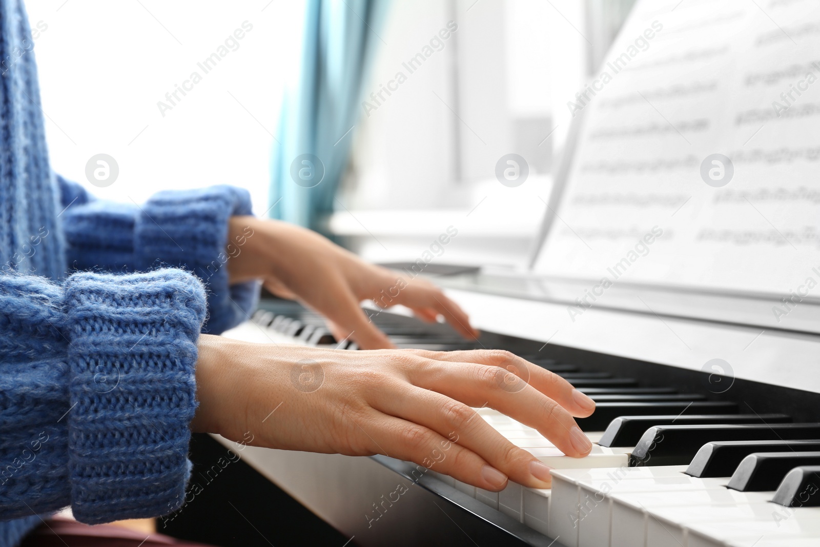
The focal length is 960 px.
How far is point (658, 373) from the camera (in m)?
0.504
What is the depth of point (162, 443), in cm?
39.9
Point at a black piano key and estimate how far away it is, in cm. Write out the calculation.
Pixel: (642, 423)
Edge pixels: (605, 431), (790, 417)
Size in pixels = √((790 - 605)² + (431 - 417)²) = 186 px
Physical size ≈ 8.3 cm
Distance from the camera = focal length · physical size / size in pixels = 960 · 8.3 / 186 = 42.8 cm
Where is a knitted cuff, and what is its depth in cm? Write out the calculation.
Pixel: (131, 390)
Edge pixels: (124, 516), (139, 275)
Size in pixels = √((139 - 124)² + (516 - 275)²) = 241 px
Physical size ≈ 10.1 cm
Distance from the camera = focal length · physical size / size in pixels = 960 · 10.1 / 241 = 40.2 cm
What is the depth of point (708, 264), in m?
0.592
